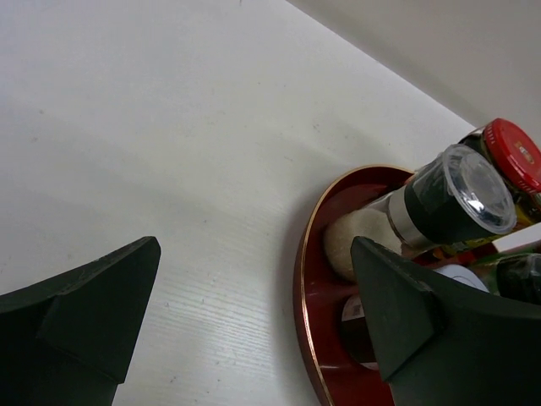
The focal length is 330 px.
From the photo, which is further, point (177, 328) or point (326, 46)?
point (326, 46)

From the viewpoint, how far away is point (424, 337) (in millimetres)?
83

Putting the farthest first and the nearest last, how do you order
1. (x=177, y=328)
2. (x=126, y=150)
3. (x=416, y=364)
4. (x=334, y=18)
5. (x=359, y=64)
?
1. (x=334, y=18)
2. (x=359, y=64)
3. (x=126, y=150)
4. (x=177, y=328)
5. (x=416, y=364)

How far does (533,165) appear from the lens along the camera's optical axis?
24.8 centimetres

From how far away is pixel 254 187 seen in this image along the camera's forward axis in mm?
292

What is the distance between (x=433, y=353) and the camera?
80 mm

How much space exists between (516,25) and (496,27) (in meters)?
0.024

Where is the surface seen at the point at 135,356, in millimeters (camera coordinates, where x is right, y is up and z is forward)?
(-77, -90, 197)

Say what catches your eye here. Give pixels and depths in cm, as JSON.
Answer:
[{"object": "red tray", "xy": [300, 271], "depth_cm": 24.6}]

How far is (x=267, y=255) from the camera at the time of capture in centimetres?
26.9

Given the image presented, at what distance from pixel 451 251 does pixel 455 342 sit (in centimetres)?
31.8

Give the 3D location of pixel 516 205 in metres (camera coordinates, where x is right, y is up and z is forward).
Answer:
(0.221, 0.002, 0.285)

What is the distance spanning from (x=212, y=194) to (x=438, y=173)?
0.538ft

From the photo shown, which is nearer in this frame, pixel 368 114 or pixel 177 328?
pixel 177 328

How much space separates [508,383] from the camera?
0.193 feet

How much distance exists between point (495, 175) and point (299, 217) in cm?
15.1

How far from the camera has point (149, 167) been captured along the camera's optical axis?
0.254 m

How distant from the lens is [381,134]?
0.424 metres
